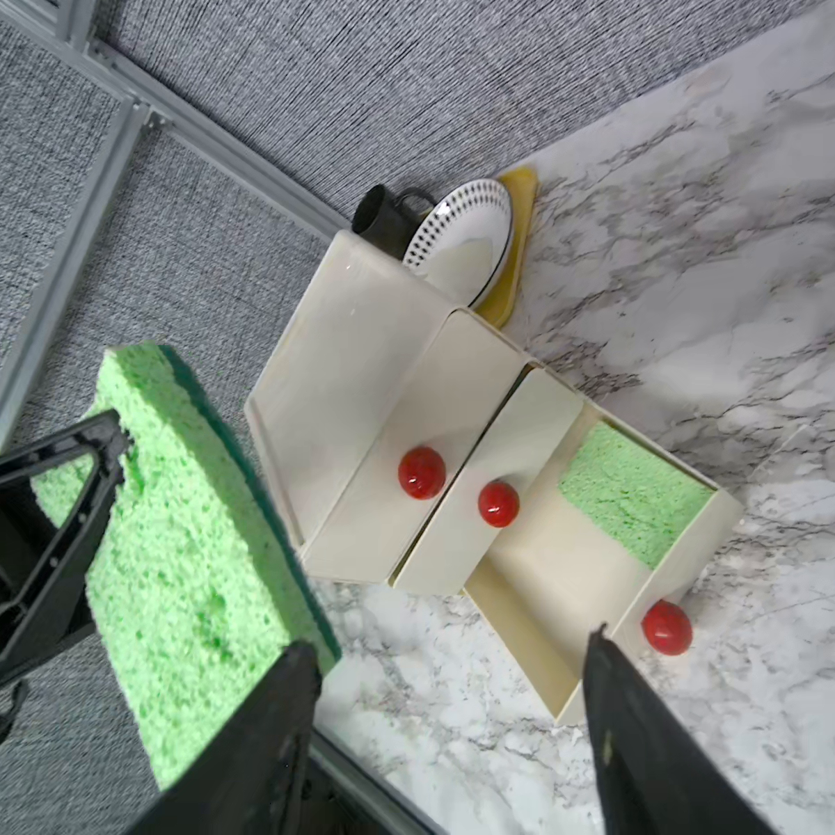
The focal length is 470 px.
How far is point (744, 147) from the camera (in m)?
0.421
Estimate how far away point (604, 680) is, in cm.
8.2
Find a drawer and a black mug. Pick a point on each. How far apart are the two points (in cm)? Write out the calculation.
Drawer: at (538, 412), depth ~ 33.0 cm
Black mug: at (385, 221), depth ~ 66.0 cm
Offset across the image ~ 29.0 cm
Depth offset = 66.0 - 33.0 = 33.0 cm
Straight-line distance = sqrt(offset across the image**2 + depth offset**2) = sqrt(29.0**2 + 33.0**2) = 43.9 cm
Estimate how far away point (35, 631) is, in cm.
15.3
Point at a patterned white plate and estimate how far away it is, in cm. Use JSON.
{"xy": [460, 245], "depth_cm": 65.5}
